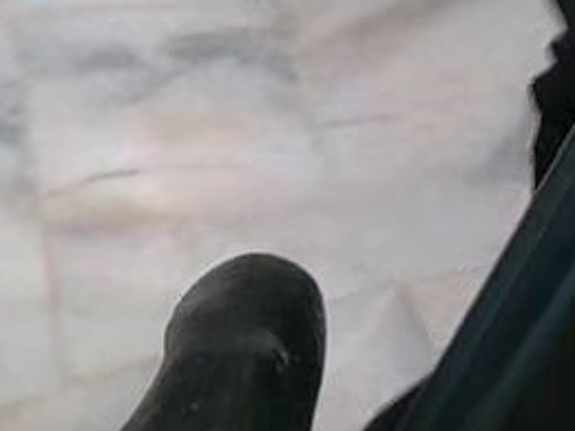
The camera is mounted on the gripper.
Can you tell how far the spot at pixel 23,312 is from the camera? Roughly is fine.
Maybe 33 in.
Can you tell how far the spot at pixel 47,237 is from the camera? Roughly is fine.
Maybe 35 in.
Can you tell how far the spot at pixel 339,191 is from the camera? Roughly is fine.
Maybe 34 in.
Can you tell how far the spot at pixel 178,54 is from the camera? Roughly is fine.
Maybe 38 in.
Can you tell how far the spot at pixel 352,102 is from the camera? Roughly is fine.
Maybe 36 in.
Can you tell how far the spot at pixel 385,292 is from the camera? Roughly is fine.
Maybe 32 in.
